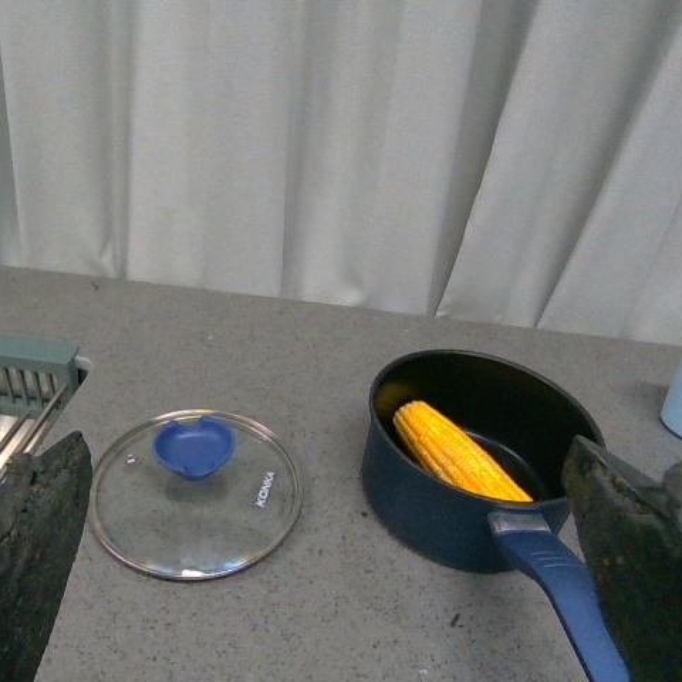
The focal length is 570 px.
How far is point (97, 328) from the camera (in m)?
0.649
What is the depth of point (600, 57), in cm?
54.1
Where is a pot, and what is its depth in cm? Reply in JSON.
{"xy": [513, 411], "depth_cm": 48.5}
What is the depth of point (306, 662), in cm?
34.4
